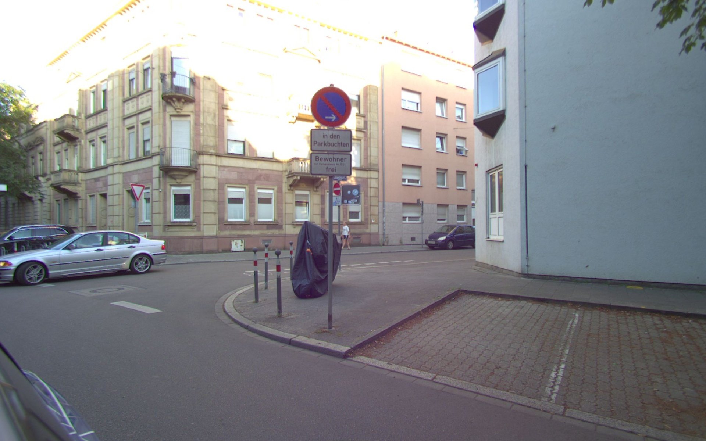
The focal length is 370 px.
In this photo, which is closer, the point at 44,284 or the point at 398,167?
the point at 44,284

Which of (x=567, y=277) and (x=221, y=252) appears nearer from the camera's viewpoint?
(x=567, y=277)

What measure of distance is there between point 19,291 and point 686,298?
1417 cm

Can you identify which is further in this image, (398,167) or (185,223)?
(398,167)

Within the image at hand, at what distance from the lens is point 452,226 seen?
2475 cm

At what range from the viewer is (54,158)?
28.1 meters

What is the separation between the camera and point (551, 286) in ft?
26.1

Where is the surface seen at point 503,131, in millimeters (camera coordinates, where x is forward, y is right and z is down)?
(10212, 4348, -2387)

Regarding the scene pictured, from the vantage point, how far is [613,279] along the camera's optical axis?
805 centimetres

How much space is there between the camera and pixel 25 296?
795 centimetres

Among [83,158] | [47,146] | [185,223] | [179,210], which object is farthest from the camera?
[47,146]

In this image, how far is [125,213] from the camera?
2145cm

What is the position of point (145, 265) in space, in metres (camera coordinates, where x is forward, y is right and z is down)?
(11.71, -6.46, 1.43)

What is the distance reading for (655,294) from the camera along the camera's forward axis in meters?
7.20

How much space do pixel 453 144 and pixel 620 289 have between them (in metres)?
23.3

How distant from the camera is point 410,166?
27189 mm

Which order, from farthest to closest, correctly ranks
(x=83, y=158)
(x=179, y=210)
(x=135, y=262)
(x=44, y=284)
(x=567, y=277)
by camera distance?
(x=83, y=158)
(x=179, y=210)
(x=135, y=262)
(x=44, y=284)
(x=567, y=277)

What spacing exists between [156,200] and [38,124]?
20.2 m

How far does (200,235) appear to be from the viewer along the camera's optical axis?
19.0 meters

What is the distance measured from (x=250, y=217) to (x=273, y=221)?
4.63 feet

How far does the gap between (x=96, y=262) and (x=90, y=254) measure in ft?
0.92

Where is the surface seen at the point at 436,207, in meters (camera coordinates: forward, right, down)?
(28.21, 6.87, -0.86)

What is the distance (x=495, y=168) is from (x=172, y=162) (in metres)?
15.8
